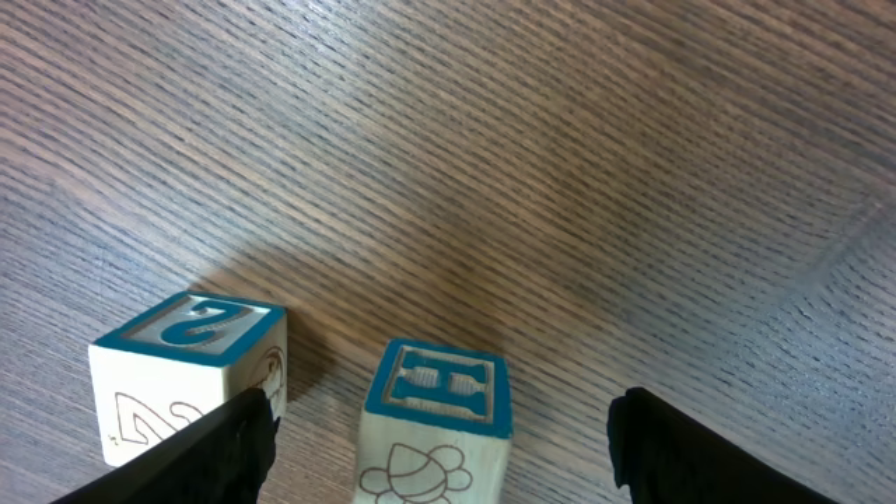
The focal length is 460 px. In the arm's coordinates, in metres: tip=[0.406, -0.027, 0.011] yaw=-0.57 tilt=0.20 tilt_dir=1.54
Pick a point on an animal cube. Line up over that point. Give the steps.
Animal cube: pixel (198, 350)
Where the gripper would land: (445, 414)
Offset right in the picture ≈ -0.051 m
Offset up in the picture ≈ 0.014 m
Picture right, in the arm's axes = (cos(yaw), sin(yaw)) = (cos(-0.57), sin(-0.57)) = (0.842, -0.540)
Picture up, in the arm's axes = (-sin(yaw), cos(yaw)) = (0.540, 0.842)
Move = offset right · picture right + offset up · picture up = -0.051 · (0.842, -0.540) + 0.014 · (0.540, 0.842) = (-0.035, 0.039) m
Target = tip + move = (0.406, -0.027) + (-0.035, 0.039) = (0.371, 0.012) m
Distance to move = √((-0.035)² + 0.039²) = 0.052 m
Lined up already (within 0.02 m)? 0.052 ≥ 0.02, so no
